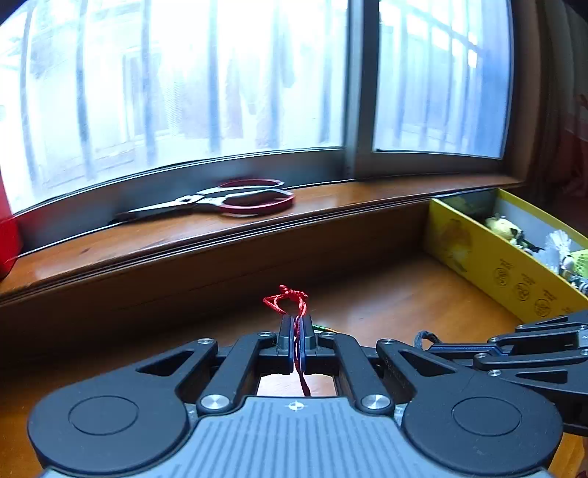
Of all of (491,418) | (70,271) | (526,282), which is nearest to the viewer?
(491,418)

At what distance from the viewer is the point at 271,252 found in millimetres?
307

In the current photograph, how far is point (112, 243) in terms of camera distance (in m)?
0.256

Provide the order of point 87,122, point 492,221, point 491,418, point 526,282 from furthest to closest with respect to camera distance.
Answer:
point 492,221 > point 87,122 > point 526,282 > point 491,418

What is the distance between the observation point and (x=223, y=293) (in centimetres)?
30.1

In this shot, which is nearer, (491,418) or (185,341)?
(491,418)

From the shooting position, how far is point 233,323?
0.980ft

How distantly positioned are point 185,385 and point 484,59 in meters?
1.006

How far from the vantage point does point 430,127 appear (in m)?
0.560

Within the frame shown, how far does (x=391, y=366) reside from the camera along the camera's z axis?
0.257 feet

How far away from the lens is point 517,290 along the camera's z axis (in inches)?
11.30

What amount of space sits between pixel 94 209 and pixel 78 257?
104mm

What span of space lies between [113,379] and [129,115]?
0.447 meters

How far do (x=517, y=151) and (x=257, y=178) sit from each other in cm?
89.8

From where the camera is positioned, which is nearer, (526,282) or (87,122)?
(526,282)

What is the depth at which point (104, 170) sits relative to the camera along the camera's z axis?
362 millimetres

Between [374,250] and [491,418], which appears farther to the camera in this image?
[374,250]

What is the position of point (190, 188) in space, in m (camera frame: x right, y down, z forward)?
(-0.154, -0.097, 0.366)

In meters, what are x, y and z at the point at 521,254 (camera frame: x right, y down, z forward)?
(0.293, -0.002, 0.271)

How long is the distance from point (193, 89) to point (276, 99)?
0.492 feet

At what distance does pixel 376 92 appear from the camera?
0.384 metres

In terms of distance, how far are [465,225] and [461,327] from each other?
0.152 meters

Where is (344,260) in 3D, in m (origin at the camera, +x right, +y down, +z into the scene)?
(0.064, 0.006, 0.370)
